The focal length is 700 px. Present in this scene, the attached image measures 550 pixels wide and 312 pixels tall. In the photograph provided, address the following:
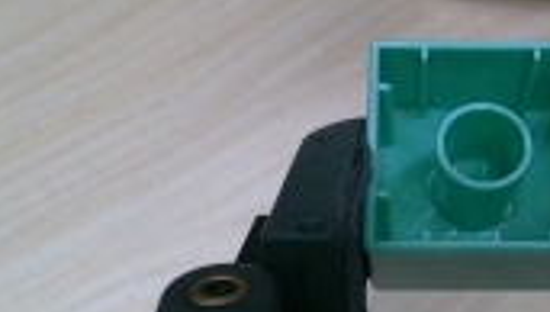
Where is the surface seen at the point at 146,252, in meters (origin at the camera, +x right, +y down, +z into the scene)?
(-0.032, 0.025, 0.189)

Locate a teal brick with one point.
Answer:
(484, 172)

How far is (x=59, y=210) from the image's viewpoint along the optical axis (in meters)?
0.201

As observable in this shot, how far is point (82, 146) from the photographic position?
21.1 centimetres

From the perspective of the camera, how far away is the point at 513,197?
3.60 inches

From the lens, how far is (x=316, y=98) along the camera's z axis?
0.205 m

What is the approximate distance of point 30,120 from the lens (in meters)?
0.220

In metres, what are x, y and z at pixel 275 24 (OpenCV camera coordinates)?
(0.001, -0.041, 0.223)

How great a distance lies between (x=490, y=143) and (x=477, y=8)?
0.416 ft

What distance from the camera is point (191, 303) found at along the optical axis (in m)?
0.071

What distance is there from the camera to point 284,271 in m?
0.075

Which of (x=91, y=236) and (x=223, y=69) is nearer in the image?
(x=91, y=236)

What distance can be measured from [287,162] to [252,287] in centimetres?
12.4

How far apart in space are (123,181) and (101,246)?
19mm

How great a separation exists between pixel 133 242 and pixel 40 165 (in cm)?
3.9

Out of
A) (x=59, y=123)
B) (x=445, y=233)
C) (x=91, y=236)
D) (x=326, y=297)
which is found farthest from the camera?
(x=59, y=123)

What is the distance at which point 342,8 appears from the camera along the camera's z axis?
8.76 inches

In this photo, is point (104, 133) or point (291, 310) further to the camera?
point (104, 133)
